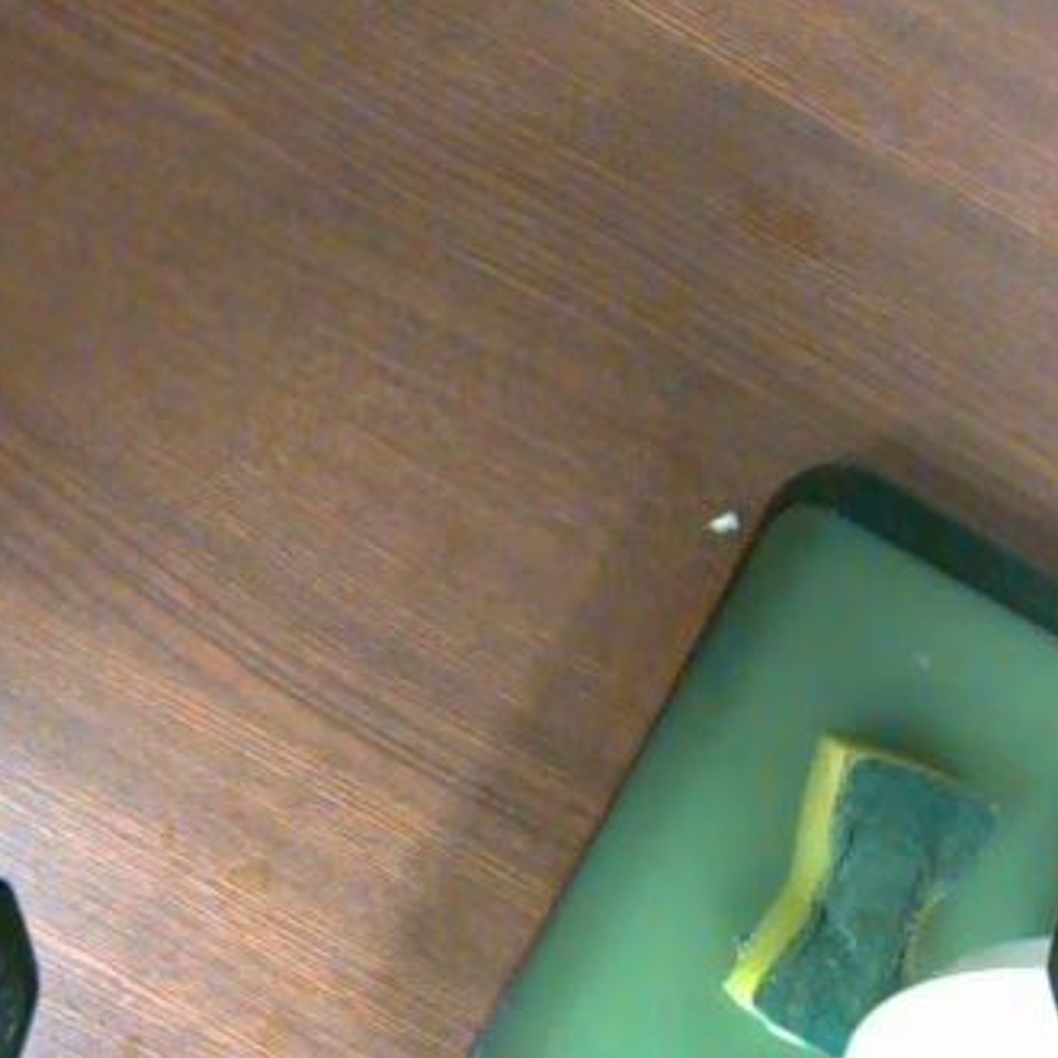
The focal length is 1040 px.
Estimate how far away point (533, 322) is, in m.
0.36
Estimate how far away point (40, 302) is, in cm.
35.8
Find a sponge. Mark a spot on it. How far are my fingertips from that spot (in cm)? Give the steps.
Where the fingertips would meet: at (541, 930), depth ≈ 9.5 cm
Sponge: at (892, 828), depth ≈ 32.7 cm
Ahead = object depth - fingertip depth = 32.7 - 9.5 = 23.2 cm
Right of the fingertips ≈ 10.9 cm
Down from the fingertips ≈ 5.0 cm
Total distance = √(ahead² + right² + down²) = √(23.2² + 10.9² + 5.0²) = 26.1 cm
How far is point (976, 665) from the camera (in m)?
0.35
